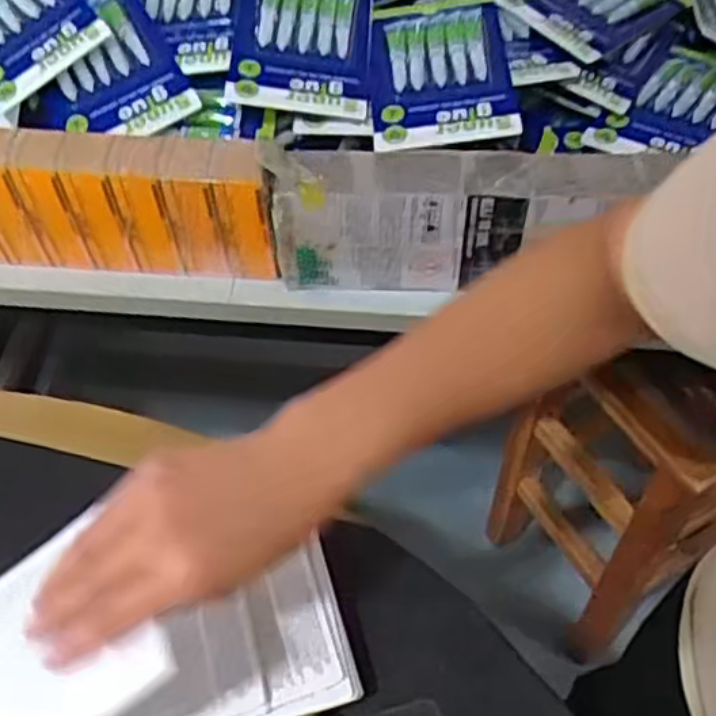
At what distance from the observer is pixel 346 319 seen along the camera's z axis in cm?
69.4

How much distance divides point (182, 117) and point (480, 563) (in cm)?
89.9

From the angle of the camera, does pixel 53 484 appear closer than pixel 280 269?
Yes

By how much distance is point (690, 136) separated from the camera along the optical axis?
691mm

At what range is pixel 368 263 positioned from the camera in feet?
2.200

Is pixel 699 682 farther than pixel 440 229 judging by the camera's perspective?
No

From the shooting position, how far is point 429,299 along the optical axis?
0.689 m

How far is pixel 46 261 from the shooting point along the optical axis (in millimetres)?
704

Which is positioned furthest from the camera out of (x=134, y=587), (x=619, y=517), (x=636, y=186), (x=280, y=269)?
(x=619, y=517)

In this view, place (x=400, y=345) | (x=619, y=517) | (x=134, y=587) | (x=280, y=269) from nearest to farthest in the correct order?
(x=134, y=587)
(x=400, y=345)
(x=280, y=269)
(x=619, y=517)

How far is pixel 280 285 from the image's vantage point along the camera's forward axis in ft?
2.274

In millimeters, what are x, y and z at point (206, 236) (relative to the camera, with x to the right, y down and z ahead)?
(-118, -95, 658)

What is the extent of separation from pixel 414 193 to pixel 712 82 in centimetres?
31.4

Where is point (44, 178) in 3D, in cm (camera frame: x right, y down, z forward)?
(-23.5, -13.5, 62.5)

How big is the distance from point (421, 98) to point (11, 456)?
41.9 centimetres

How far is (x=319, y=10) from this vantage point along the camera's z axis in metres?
0.713

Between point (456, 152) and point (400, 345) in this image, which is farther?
point (456, 152)

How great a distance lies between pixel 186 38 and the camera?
70.2 cm

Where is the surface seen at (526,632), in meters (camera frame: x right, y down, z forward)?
(0.257, 0.418, 1.308)

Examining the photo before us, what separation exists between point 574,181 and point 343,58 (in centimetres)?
22.5

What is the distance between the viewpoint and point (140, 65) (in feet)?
2.289

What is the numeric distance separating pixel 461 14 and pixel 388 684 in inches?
21.07

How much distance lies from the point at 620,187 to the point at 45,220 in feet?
1.437
